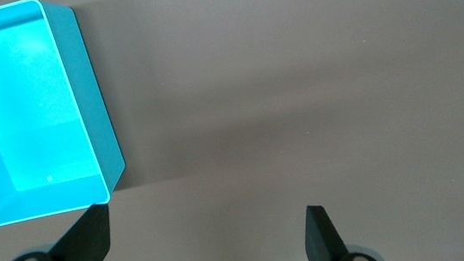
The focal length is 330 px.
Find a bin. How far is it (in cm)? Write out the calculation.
Position in the image: (94, 112)
Opposite edges: (0, 6), (47, 216)
Size in pixels = √((47 - 0)² + (216 - 6)²) = 215 px
Real size ≈ 33.0 cm
Depth = focal length × real size / size in pixels = 330 × 33.0 / 215 = 50.7 cm
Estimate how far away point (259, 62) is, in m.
0.558
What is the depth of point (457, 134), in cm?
57.6
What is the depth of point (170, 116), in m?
0.584
